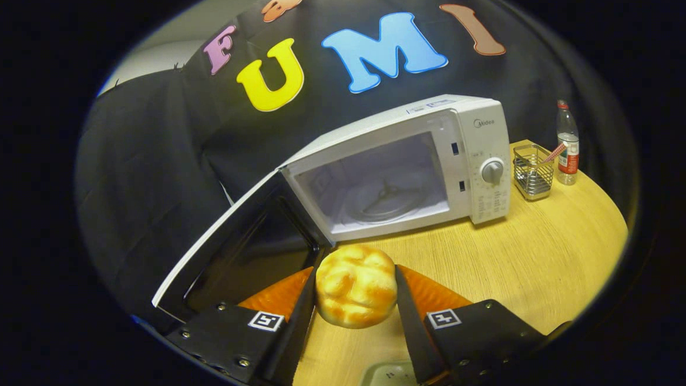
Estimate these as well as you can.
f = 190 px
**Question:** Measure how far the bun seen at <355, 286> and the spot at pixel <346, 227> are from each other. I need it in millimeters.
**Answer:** 299 millimeters

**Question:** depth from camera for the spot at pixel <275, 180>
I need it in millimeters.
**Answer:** 314 millimeters

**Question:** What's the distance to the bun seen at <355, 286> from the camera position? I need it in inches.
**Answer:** 4.3 inches

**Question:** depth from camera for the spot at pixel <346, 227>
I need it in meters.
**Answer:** 0.407 meters

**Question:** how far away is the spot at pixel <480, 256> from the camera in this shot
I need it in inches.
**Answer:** 9.2 inches

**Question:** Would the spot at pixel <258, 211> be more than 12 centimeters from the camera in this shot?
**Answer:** yes

